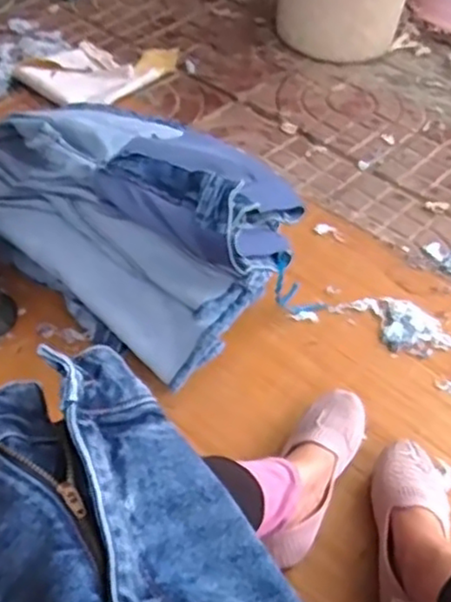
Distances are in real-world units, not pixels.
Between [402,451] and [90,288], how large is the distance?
0.458 meters

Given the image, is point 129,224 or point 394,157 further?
point 394,157

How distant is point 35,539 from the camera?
1.084 feet

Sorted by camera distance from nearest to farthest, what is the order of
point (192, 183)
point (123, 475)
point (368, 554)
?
point (123, 475) < point (368, 554) < point (192, 183)

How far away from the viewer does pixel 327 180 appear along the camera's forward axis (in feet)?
4.119

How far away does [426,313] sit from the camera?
99.2 cm

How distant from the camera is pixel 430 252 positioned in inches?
43.40

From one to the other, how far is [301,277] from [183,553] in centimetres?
72.5

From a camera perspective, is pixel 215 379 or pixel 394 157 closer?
pixel 215 379

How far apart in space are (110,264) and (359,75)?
89.1 centimetres

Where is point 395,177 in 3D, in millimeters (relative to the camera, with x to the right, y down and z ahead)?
(312, -224, 1268)

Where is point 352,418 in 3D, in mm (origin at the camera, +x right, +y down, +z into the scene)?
(149, 138, 792)

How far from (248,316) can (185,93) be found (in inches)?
27.18

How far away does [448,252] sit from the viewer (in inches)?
43.59

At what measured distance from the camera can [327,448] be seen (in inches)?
29.55

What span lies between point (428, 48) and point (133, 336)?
3.879 ft

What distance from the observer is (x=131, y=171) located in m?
0.898

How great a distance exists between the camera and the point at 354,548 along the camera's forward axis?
29.69 inches

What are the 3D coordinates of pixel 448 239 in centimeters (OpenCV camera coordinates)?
(36.9, -9.9, 113.5)

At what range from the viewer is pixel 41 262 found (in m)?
0.958

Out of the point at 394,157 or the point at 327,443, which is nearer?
the point at 327,443

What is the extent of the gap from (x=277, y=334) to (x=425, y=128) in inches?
26.07

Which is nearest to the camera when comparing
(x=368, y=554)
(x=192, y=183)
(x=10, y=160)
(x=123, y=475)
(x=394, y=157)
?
(x=123, y=475)
